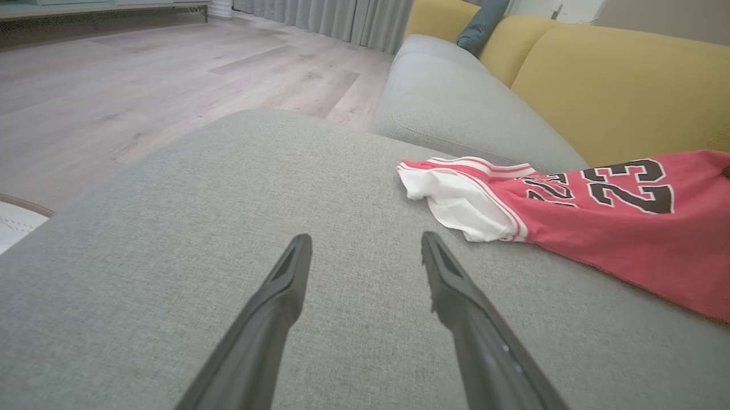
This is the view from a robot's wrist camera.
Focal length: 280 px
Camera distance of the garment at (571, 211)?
Its depth is about 26.1 centimeters.

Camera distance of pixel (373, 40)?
Its depth is about 335.2 centimeters.

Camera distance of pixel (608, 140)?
Its depth is about 71.1 centimeters.

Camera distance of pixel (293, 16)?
Its depth is about 328.1 centimeters.

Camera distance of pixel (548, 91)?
Its depth is about 107.0 centimeters.

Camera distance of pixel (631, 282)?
Its depth is about 26.5 centimeters.

